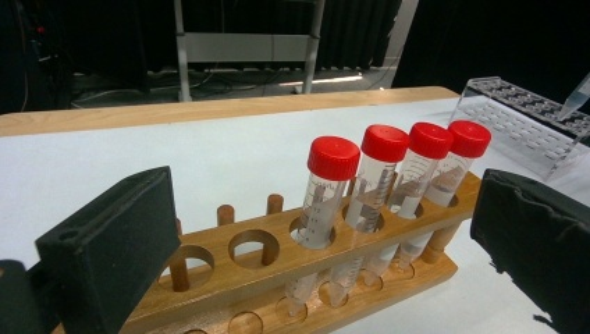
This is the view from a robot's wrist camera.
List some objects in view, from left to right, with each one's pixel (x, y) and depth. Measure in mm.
- wooden tube rack: [238, 287]; 120 mm
- clear plastic tube rack: [528, 127]; 423 mm

